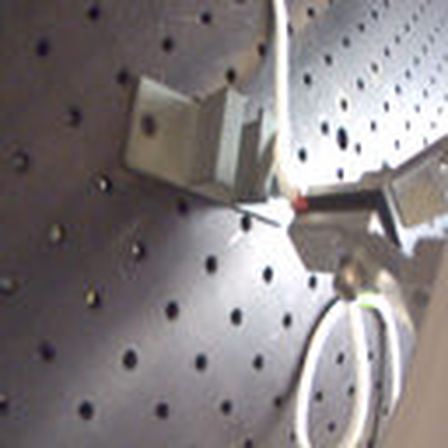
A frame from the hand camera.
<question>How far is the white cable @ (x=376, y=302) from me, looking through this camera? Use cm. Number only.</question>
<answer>24.2</answer>
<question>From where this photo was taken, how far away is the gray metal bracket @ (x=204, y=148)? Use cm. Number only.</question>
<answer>14.8</answer>
